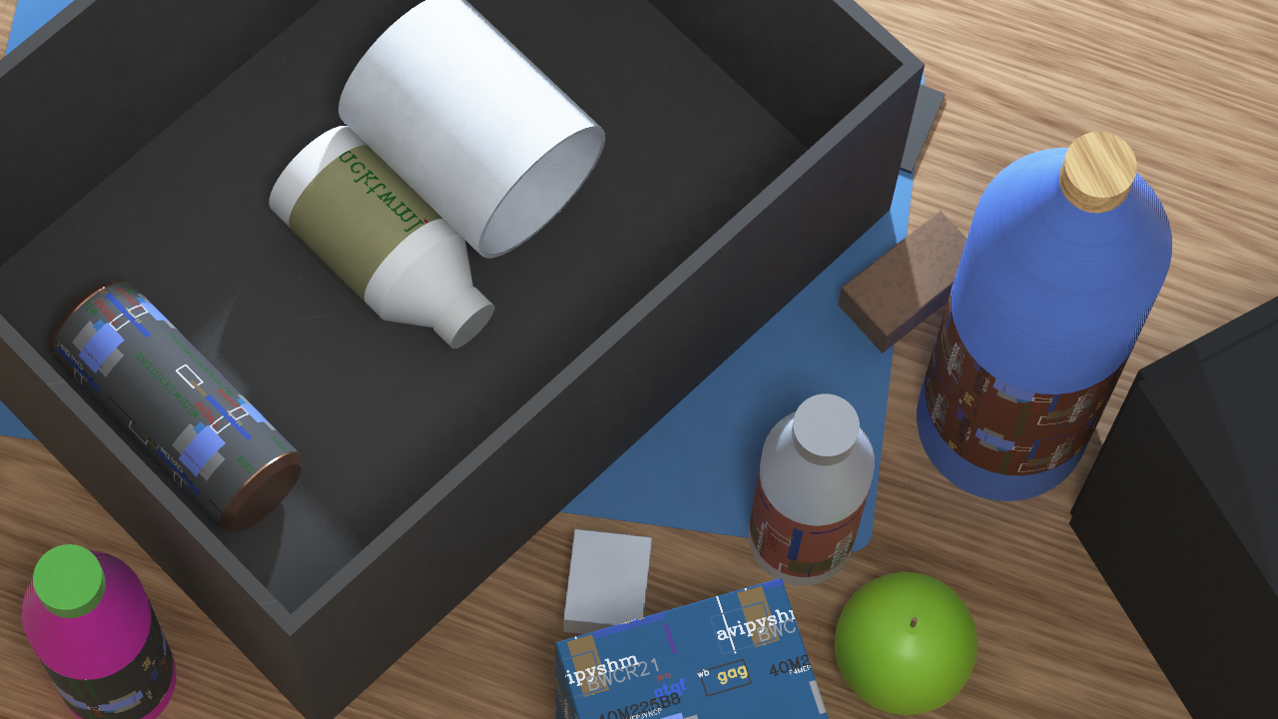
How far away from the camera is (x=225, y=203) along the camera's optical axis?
161.8 centimetres

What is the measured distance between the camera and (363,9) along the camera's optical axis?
1.659 meters

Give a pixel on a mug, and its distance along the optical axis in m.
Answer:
[470,125], 1.520 m

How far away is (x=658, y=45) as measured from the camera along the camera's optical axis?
165.5 centimetres

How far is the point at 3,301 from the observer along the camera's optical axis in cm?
159.6

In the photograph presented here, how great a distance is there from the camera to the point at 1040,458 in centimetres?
151.4

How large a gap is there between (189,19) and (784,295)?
32.9 cm

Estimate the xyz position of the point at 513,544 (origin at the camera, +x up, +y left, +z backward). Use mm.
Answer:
(-91, 62, -1543)

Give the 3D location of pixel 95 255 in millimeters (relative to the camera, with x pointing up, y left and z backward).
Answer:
(53, 279, -1606)

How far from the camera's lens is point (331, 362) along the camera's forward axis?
1588 millimetres

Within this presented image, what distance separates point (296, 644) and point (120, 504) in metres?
0.164

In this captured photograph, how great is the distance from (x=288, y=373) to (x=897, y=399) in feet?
1.014

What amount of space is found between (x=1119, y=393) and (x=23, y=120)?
0.564 metres

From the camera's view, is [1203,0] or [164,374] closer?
[164,374]

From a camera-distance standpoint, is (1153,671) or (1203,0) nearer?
(1153,671)

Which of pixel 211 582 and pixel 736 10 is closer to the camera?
pixel 211 582

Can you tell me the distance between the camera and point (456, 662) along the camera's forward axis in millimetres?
1537

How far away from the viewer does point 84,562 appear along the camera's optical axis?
54.18 inches
